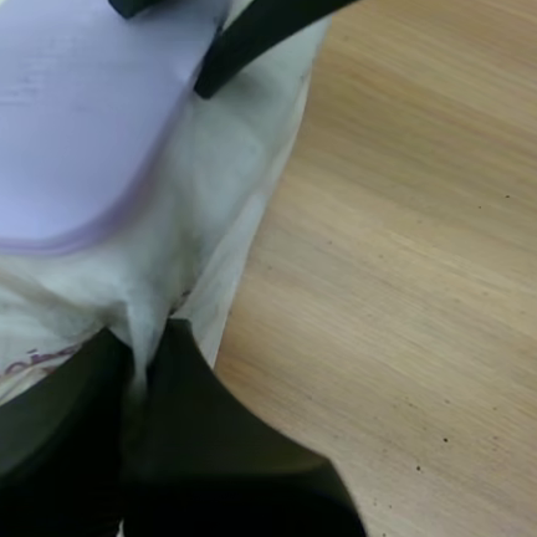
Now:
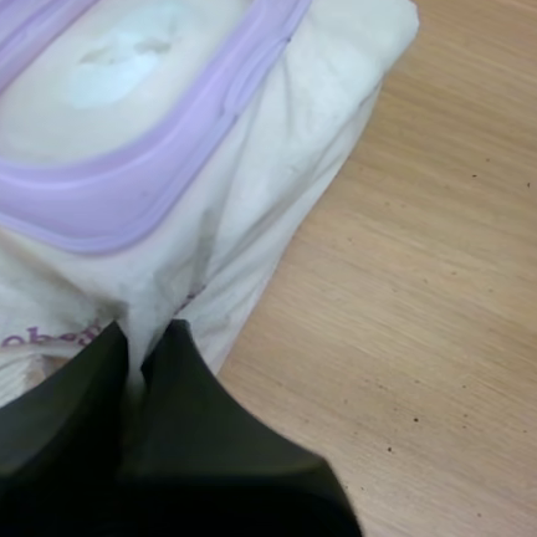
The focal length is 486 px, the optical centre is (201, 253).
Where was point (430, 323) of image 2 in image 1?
[461, 343]
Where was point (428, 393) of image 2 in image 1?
[458, 413]
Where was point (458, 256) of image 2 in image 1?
[489, 277]
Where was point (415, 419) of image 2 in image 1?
[445, 439]
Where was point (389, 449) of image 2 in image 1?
[418, 468]
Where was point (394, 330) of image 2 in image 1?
[425, 348]
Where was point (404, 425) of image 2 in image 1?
[433, 445]
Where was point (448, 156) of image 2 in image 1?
[481, 175]
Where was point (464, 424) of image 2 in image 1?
[494, 446]
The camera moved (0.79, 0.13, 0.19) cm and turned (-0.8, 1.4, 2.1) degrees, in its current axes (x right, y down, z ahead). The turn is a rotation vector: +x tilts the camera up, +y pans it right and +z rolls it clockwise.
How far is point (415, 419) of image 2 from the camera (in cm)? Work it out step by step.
In image 1: (445, 439)
Lens distortion: small
With the camera's turn undone = (445, 439) rotated by (0.8, -1.4, -2.1) degrees = (436, 420)
Parallax in x = 436 − 415 = 21 px
Pixels from centre = 436 − 201 = 235 px
Depth = (focal length × move right − pixels from centre × move ahead) ÷ parallax = (486 × 0.79 − 235 × 0.19) ÷ 21 = (383.94 − 44.65) ÷ 21 = 339.29 ÷ 21 = 16.2 cm
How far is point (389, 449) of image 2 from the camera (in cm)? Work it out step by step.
In image 1: (418, 468)
Lens distortion: small
With the camera's turn undone = (418, 468) rotated by (0.8, -1.4, -2.1) degrees = (410, 450)
Parallax in x = 410 − 389 = 21 px
Pixels from centre = 410 − 201 = 209 px
Depth = (focal length × move right − pixels from centre × move ahead) ÷ parallax = (486 × 0.79 − 209 × 0.19) ÷ 21 = (383.94 − 39.71) ÷ 21 = 344.23 ÷ 21 = 16.4 cm
